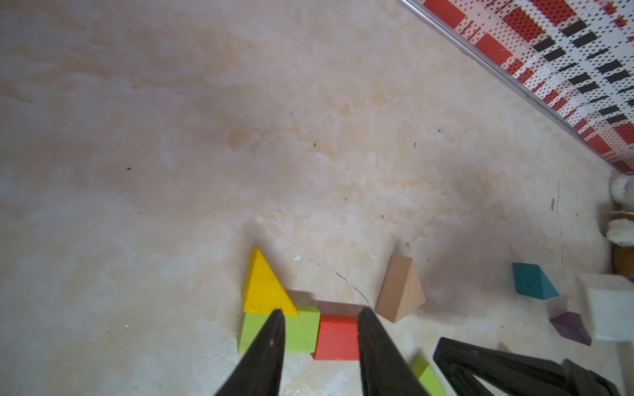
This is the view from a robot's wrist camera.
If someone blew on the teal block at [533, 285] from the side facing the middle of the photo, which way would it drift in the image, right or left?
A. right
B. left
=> A. right
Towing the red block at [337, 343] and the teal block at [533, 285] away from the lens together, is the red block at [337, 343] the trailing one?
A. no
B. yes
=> B. yes
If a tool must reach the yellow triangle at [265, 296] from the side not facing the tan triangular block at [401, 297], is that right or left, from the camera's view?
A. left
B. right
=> A. left
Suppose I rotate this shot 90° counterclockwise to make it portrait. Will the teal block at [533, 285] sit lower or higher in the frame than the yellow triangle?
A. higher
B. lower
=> A. higher
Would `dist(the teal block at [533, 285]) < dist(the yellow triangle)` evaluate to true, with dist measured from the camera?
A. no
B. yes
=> A. no
